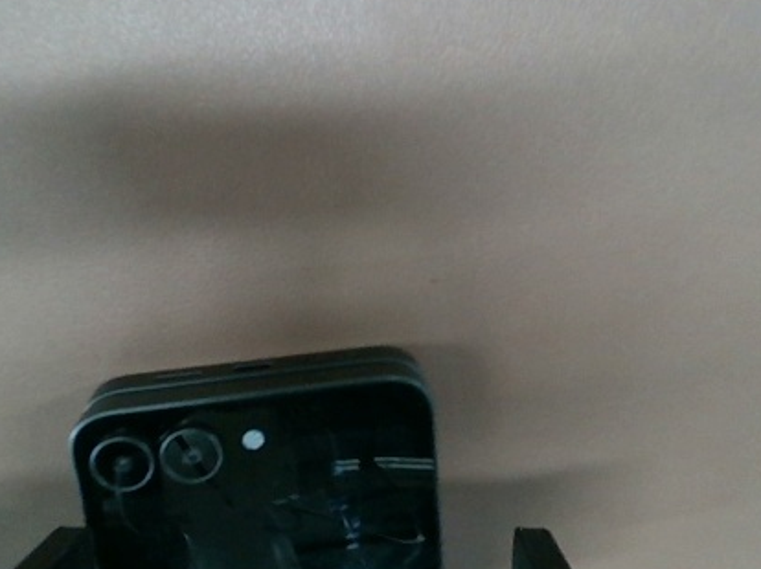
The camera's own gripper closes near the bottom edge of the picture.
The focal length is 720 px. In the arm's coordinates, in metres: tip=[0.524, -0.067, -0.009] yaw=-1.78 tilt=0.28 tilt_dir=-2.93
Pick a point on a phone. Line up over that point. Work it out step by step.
Phone: pixel (271, 531)
Spot straight below the gripper: (304, 543)
Error right in the picture: about -0.006 m
Error up in the picture: about 0.015 m
Picture right, in the arm's axes = (cos(yaw), sin(yaw)) = (cos(-1.78), sin(-1.78)) = (-0.208, -0.978)
Picture up, in the arm's axes = (-sin(yaw), cos(yaw)) = (0.978, -0.208)
Move = error right * picture right + error up * picture up = -0.006 * (-0.208, -0.978) + 0.015 * (0.978, -0.208) = (0.016, 0.003) m
Target = tip + move = (0.524, -0.067) + (0.016, 0.003) = (0.540, -0.064) m
Length of the move = sqrt(0.016^2 + 0.003^2) = 0.016 m
Lined up already (within 0.02 m)? 0.016 < 0.02, so yes
